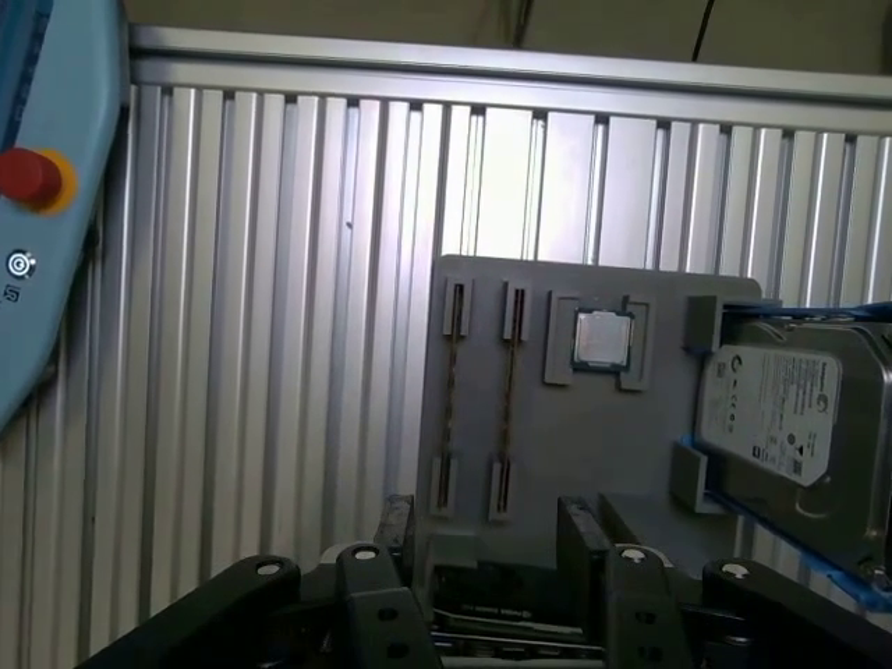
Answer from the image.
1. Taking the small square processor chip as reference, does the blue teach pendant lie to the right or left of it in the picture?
left
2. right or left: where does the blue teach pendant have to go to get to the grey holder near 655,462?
right
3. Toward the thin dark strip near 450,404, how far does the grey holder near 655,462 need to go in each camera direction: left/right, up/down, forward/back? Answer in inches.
5.1 in left, 1.4 in up, 0.1 in back
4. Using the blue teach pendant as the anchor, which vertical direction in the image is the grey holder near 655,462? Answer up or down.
down
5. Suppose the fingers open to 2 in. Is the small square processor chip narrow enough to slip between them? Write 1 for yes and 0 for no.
1
